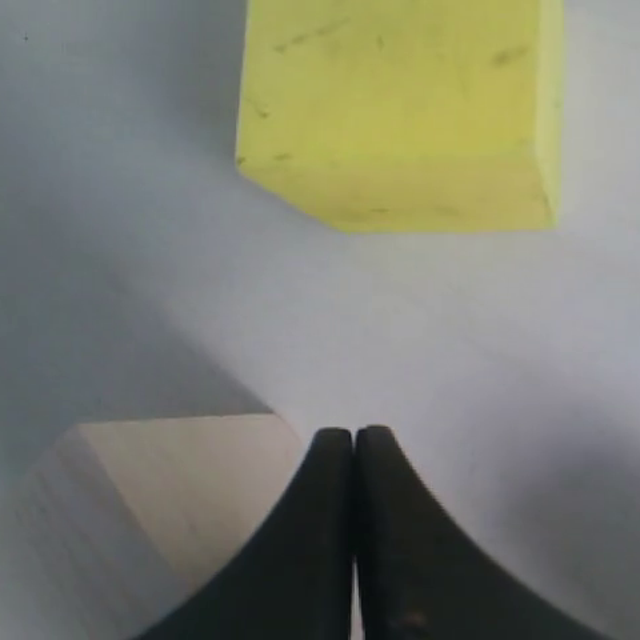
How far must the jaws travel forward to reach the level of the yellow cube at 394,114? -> Around 26 mm
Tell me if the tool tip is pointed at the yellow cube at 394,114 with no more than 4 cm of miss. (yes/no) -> No
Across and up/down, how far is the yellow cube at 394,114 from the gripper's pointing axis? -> Right 8 mm, then up 62 mm
